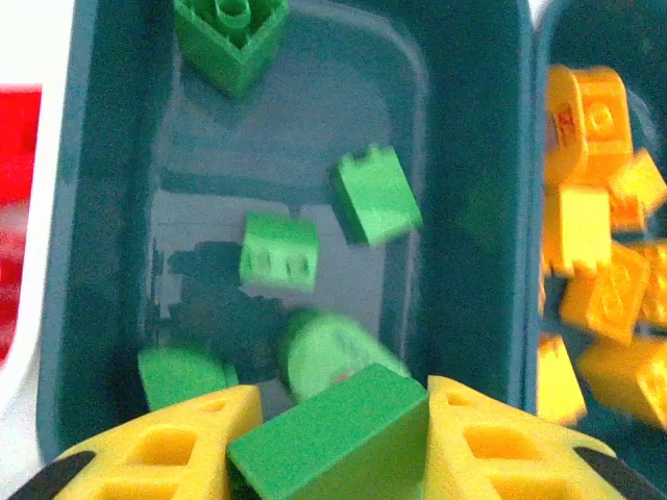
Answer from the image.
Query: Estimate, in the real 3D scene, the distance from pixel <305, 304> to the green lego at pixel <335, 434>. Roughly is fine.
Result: About 5 in
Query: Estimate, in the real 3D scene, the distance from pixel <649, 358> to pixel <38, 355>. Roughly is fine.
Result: About 11 in
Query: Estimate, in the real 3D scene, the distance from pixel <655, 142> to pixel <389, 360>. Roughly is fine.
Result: About 9 in
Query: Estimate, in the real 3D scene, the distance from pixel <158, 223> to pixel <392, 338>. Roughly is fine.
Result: About 5 in
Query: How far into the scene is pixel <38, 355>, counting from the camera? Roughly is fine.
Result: About 5 in
